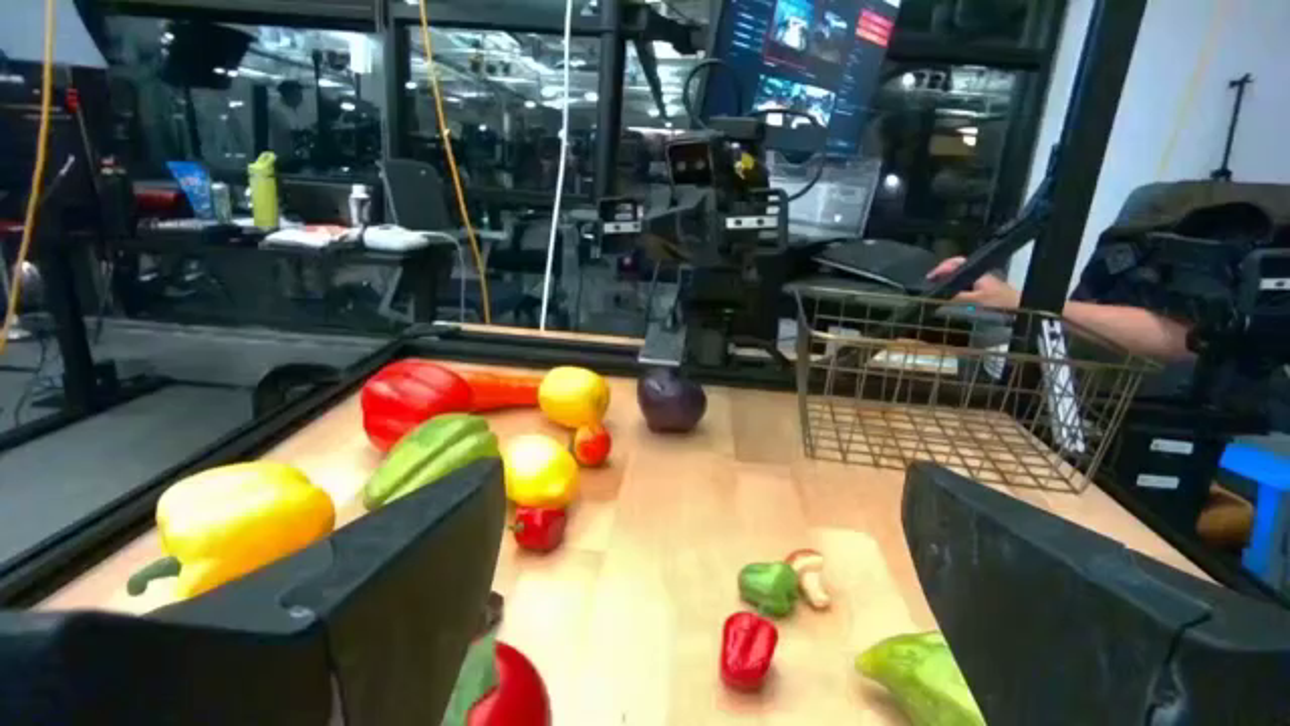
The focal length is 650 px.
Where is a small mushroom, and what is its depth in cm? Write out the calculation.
Position in the image: (803, 561)
Edges: (800, 550), (828, 606)
Span in pixels = √((828 − 800)² + (606 − 550)²) = 63 px
True span ≈ 3.5 cm
Depth = focal length × true span / span in pixels = 650 × 3.5 / 63 = 36.1 cm
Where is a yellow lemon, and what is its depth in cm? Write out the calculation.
Position in the image: (575, 390)
Edges: (539, 398), (609, 398)
Span in pixels = 609 − 539 = 70 px
True span ≈ 6.7 cm
Depth = focal length × true span / span in pixels = 650 × 6.7 / 70 = 62.2 cm
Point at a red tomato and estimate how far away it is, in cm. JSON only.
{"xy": [508, 696], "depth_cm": 25.2}
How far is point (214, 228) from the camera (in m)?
2.084
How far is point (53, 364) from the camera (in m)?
2.857
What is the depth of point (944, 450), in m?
0.628
